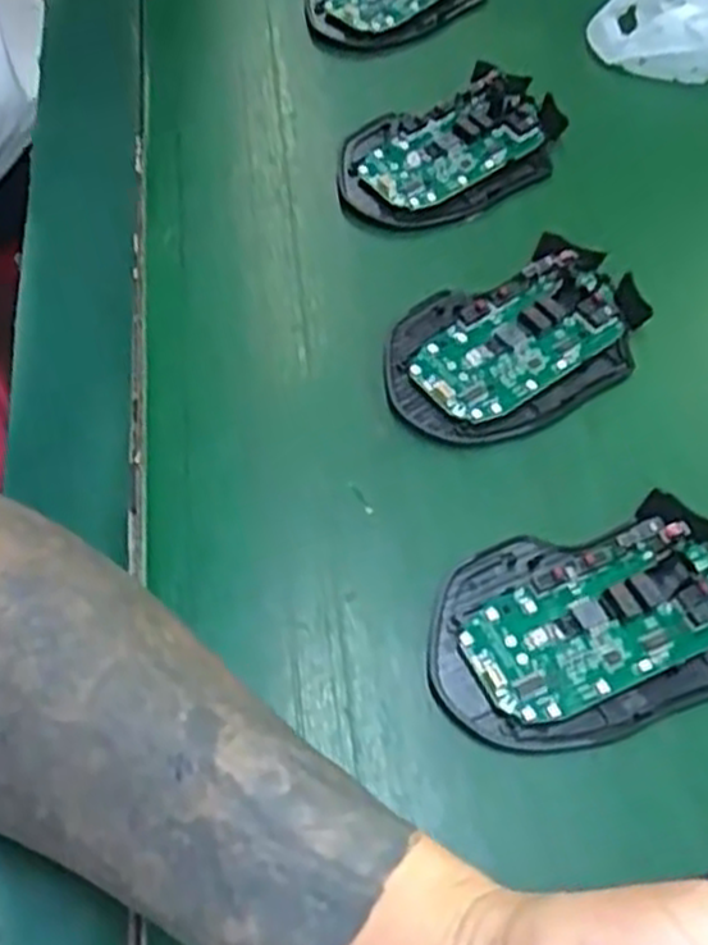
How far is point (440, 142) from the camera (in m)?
0.45
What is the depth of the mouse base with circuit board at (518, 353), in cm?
39.7
